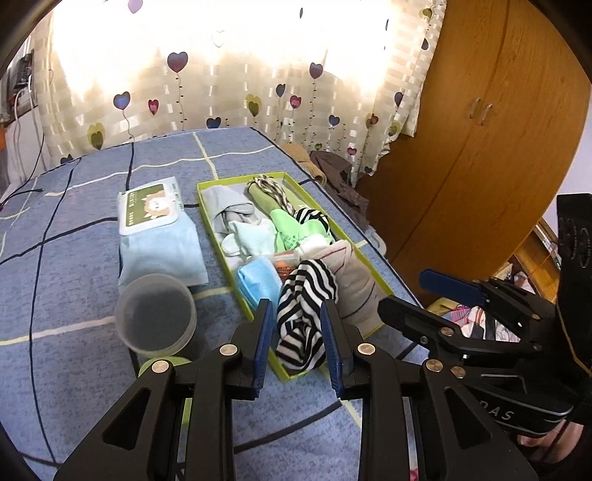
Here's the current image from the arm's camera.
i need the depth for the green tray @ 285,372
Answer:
Roughly 16.6 centimetres.
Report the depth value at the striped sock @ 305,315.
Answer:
Roughly 17.5 centimetres.
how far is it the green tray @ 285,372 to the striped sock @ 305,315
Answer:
Roughly 5.2 centimetres.
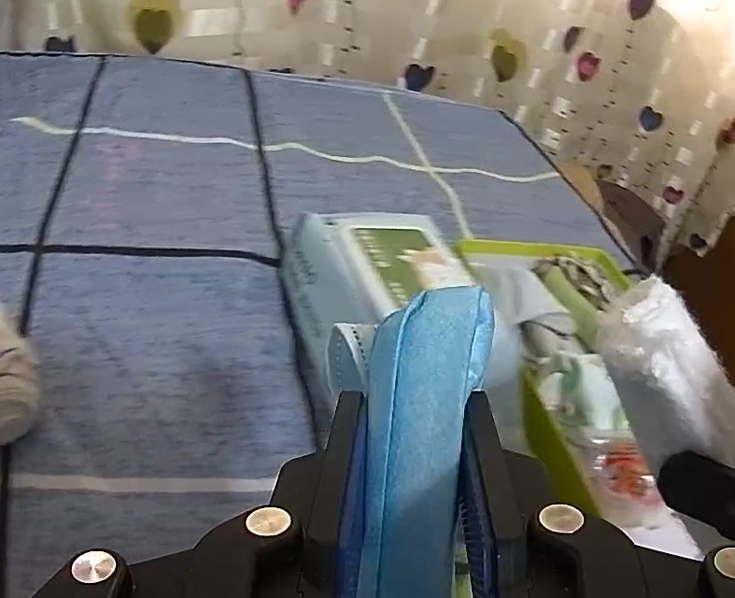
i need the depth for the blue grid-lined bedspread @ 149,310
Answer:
Roughly 32.6 centimetres.
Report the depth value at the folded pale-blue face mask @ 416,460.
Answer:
Roughly 10.5 centimetres.
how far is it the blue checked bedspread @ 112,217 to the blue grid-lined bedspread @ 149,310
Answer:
Roughly 9.0 centimetres.
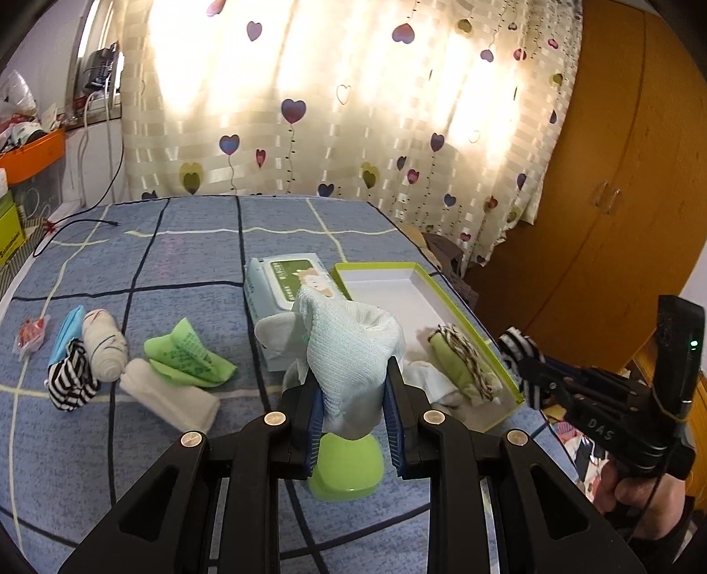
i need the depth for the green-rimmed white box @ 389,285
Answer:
Roughly 44.1 centimetres.
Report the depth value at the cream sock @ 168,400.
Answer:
Roughly 18.7 centimetres.
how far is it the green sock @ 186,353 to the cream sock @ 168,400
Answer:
Roughly 5.9 centimetres.
